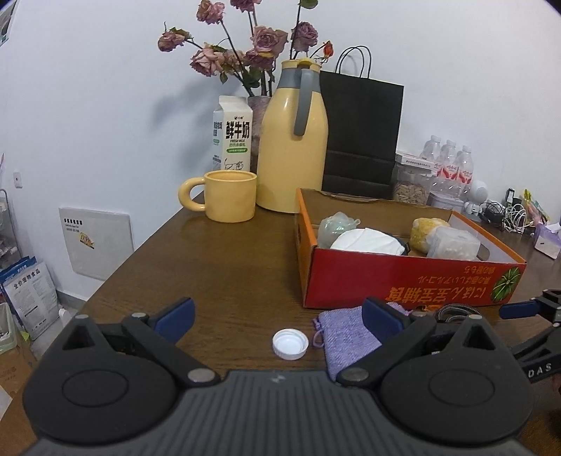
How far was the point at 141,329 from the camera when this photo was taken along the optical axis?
0.08 m

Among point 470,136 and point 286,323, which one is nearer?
point 286,323

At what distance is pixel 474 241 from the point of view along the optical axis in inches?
10.33

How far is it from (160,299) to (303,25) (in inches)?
22.72

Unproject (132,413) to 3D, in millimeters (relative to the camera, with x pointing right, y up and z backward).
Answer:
(-32, -38, -40)

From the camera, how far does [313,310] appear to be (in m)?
0.27

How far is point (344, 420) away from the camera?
0.04 m

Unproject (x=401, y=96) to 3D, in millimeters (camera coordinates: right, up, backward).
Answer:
(302, 337, -526)

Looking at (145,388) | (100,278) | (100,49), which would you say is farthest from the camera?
(100,278)

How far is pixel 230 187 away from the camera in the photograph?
16.93 inches

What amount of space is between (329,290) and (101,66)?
39.57 inches

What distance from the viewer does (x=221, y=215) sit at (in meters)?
0.45

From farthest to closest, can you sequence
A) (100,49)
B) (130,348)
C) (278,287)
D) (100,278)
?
(100,278), (100,49), (278,287), (130,348)

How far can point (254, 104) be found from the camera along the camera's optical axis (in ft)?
1.85

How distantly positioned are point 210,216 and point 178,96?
478mm

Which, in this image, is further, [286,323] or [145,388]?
[286,323]

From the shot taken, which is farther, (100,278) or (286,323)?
(100,278)

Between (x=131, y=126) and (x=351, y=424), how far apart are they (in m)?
0.93

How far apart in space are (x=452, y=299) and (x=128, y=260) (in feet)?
1.38

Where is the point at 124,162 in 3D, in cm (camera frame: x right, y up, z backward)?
(-52.8, 24.5, -76.3)

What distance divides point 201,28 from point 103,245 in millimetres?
869

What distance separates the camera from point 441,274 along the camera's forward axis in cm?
24.1

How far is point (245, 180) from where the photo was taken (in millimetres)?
436
